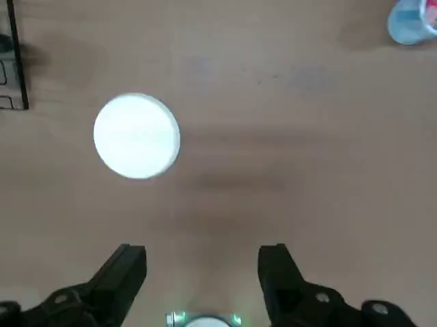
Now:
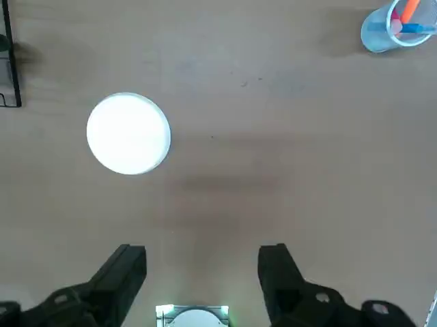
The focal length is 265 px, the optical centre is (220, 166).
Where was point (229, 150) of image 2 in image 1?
[242, 153]
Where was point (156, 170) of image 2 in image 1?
[166, 173]
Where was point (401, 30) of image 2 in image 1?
[436, 18]
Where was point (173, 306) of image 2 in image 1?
[183, 314]
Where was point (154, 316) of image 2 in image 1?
[165, 324]
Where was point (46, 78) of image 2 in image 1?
[53, 79]
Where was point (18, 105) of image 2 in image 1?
[25, 107]
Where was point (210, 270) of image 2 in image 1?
[222, 278]
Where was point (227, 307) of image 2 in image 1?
[238, 315]
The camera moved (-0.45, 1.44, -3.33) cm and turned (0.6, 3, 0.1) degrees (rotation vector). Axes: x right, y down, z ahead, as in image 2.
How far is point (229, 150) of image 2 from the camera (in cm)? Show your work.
Same point in image 1: (242, 153)
Lens distortion: small
Without the rotation = (242, 153) rotated by (-0.6, -3, -0.1) degrees = (228, 156)
Parallax in y = 156 − 150 = 6 px, too small to triangulate
Depth by eye ≈ 60.5 cm
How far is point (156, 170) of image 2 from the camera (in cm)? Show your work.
Same point in image 1: (166, 173)
Lens distortion: small
Without the rotation = (166, 173) rotated by (-0.6, -3, -0.1) degrees = (151, 176)
Parallax in y = 176 − 170 = 6 px, too small to triangulate
Depth by eye ≈ 61.4 cm
